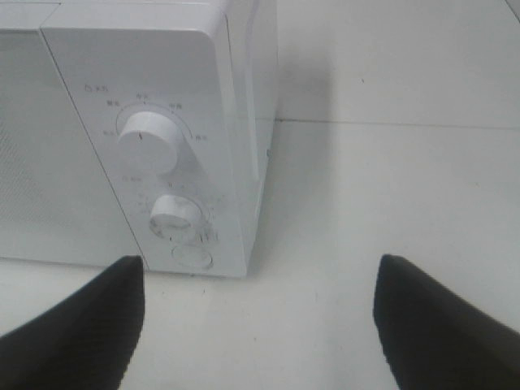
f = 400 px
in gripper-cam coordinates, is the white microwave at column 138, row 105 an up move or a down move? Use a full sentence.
For the jaws to point directly at the white microwave, the camera frame direction is up.
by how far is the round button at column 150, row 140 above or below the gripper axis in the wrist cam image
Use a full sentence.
According to the wrist camera, the round button at column 150, row 140 sits relative to the claw's center line at 0.3 in up.
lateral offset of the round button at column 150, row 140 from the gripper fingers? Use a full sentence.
Centering the tool tip on the round button at column 150, row 140 calls for a sideways translation of 2.4 in left.
